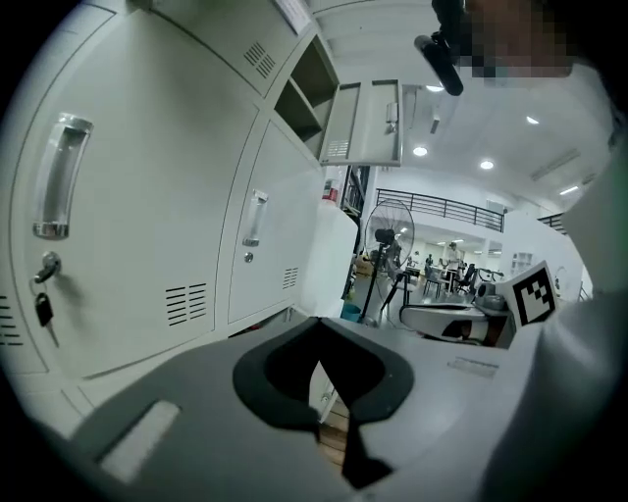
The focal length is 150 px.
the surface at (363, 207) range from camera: 481.6 cm
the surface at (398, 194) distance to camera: 499.7 cm
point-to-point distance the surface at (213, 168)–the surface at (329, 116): 49.5 cm
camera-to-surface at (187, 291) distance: 17.1 cm
